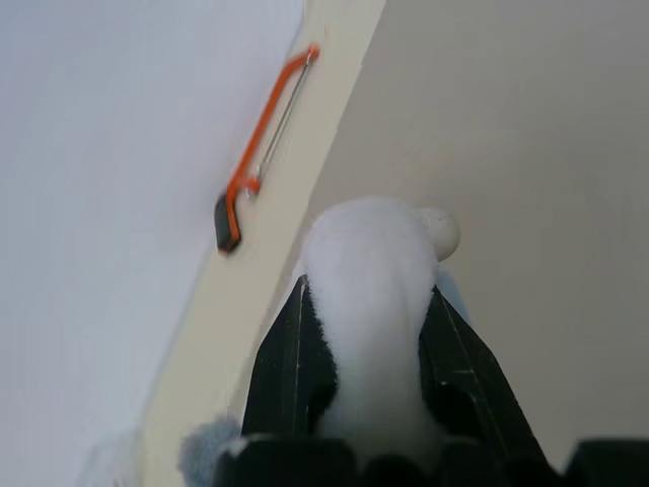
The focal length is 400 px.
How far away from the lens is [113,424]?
1.766 ft

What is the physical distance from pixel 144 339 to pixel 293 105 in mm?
361

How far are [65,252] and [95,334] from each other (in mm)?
112

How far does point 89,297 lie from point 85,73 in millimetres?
262

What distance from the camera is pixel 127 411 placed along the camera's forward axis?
0.55 metres

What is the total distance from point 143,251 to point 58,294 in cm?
10.8

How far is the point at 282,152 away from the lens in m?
0.45

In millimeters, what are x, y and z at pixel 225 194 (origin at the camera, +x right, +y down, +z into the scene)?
(-126, -65, 510)

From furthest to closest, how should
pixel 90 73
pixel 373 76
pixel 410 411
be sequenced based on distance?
pixel 90 73 > pixel 373 76 > pixel 410 411

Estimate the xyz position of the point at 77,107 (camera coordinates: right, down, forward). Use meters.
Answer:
(-0.274, -0.154, 0.438)

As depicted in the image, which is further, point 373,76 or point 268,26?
point 268,26

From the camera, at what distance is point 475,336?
67 millimetres

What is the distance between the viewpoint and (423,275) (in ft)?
0.23

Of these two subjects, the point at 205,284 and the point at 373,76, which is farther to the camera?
the point at 205,284

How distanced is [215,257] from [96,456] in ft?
1.03

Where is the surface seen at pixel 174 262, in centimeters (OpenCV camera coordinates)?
(-19.8, 2.2, 52.8)

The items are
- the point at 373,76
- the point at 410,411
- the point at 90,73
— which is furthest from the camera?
the point at 90,73

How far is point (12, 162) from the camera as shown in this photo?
1.400ft

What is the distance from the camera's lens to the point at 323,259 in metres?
0.07

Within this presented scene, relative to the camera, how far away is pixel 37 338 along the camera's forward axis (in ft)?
1.56

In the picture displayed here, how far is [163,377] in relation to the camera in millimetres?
537

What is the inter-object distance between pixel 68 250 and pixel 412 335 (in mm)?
513

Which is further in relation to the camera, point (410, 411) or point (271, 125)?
point (271, 125)
